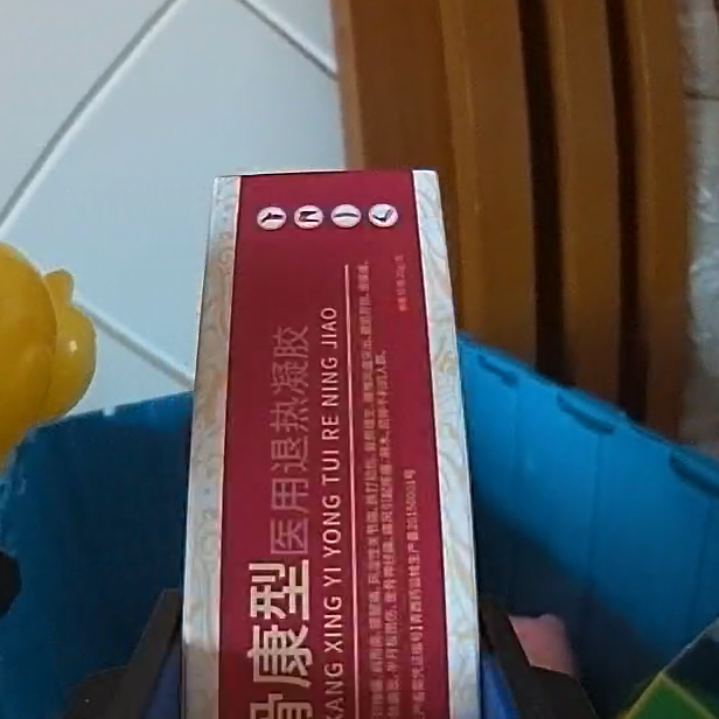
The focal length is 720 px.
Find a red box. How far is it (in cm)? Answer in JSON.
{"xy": [329, 564], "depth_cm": 11.0}
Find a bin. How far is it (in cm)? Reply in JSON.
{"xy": [608, 528], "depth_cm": 44.2}
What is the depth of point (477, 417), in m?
0.598
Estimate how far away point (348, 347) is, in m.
0.124
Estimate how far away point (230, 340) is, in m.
0.125
